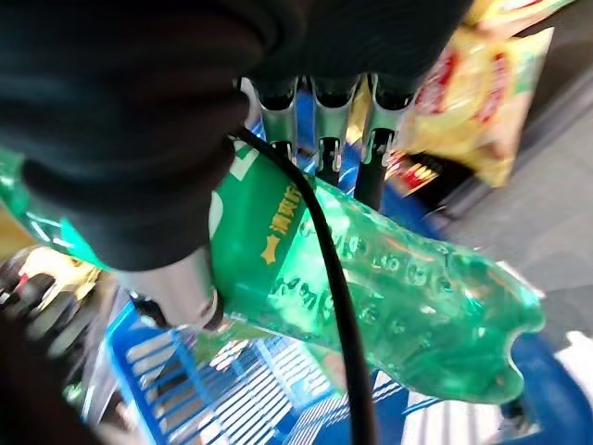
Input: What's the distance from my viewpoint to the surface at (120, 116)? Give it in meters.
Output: 0.045
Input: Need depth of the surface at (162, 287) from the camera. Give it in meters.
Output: 0.081
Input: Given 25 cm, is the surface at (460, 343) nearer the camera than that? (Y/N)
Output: Y
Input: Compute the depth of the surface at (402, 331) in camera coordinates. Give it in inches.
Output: 5.0
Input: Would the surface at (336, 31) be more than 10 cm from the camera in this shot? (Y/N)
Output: N
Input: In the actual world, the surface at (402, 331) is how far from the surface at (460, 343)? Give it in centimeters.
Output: 2.5
